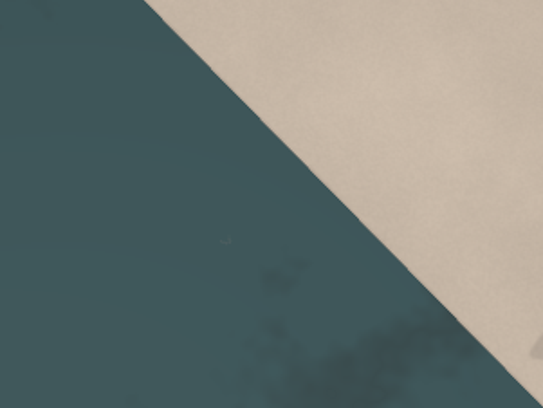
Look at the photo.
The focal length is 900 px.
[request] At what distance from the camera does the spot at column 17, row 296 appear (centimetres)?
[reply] 17 cm
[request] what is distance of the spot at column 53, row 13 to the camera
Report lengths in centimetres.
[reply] 19 cm
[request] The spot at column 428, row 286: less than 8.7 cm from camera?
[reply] No
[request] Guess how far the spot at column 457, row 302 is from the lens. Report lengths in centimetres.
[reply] 18 cm
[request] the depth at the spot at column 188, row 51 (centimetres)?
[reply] 19 cm
